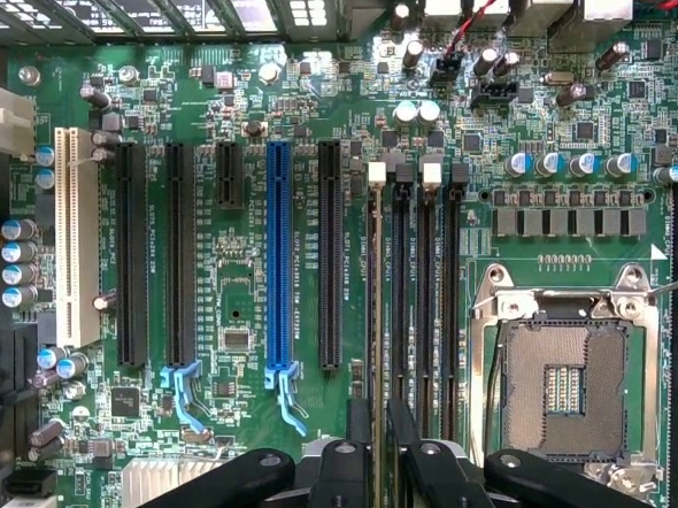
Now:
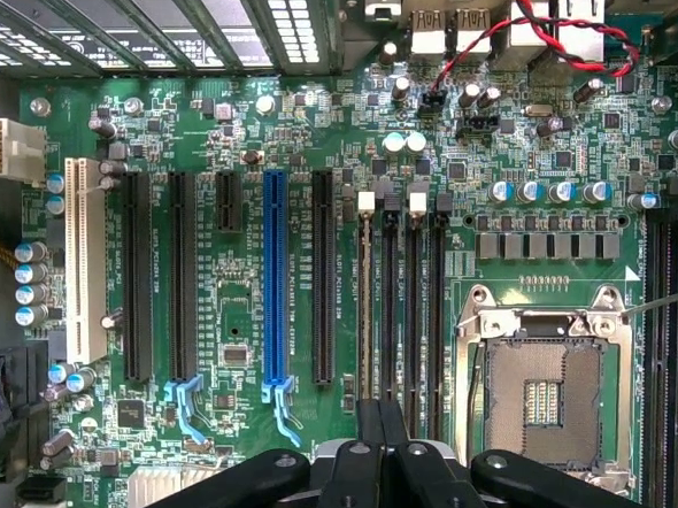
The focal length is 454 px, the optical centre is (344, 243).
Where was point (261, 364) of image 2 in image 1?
[264, 349]
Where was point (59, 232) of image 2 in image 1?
[49, 208]
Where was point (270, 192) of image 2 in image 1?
[274, 164]
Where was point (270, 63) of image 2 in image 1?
[274, 28]
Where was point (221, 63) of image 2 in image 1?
[222, 28]
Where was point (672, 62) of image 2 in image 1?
out of view
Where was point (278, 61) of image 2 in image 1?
[283, 24]
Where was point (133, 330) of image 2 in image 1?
[128, 312]
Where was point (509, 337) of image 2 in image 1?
[528, 319]
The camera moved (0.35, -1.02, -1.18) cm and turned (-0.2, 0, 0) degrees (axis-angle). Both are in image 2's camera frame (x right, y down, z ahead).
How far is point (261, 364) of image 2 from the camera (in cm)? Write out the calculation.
In image 1: (264, 349)
Lens distortion: small
Without the rotation = (264, 349) rotated by (0.2, 0, 0) degrees = (264, 347)
Disparity in y = 347 - 364 = -17 px
Pixels from centre = 347 - 243 = 104 px
Depth = (focal length · move down - pixels from centre · move ahead) / disparity = (454 · (-1.02) - 104 · (-1.18)) / (-17) = (-463.08 - (-122.72)) / (-17) = -340.36 / (-17) = 20.0 cm
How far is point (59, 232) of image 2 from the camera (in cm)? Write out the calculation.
In image 1: (49, 208)
Lens distortion: small
Without the rotation = (49, 208) rotated by (0.2, 0, 0) degrees = (49, 206)
Disparity in y = 206 - 232 = -26 px
Pixels from centre = 206 - 243 = -37 px
Depth = (focal length · move down - pixels from centre · move ahead) / disparity = (454 · (-1.02) - (-37) · (-1.18)) / (-26) = (-463.08 - 43.66) / (-26) = -506.74 / (-26) = 19.5 cm
